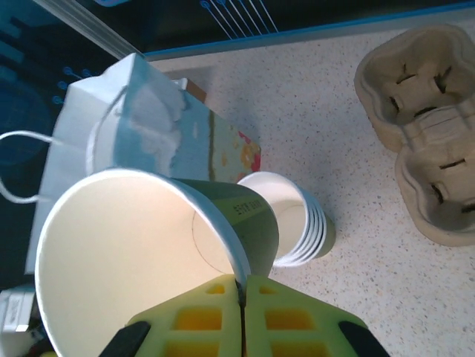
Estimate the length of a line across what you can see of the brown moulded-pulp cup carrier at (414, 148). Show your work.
Actual span ≈ 19.7 cm
Endpoints: (414, 28), (414, 223)
Span in pixels = 223 - 28 = 195 px
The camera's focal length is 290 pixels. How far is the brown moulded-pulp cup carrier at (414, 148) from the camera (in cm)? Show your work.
Distance = focal length × actual span / span in pixels = 290 × 19.7 / 195 = 29.3 cm
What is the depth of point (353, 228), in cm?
38.8
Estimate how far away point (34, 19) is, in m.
0.607
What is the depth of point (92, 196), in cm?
11.4
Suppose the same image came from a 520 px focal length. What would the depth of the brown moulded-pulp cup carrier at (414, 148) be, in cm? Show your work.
Distance = focal length × actual span / span in pixels = 520 × 19.7 / 195 = 52.5 cm
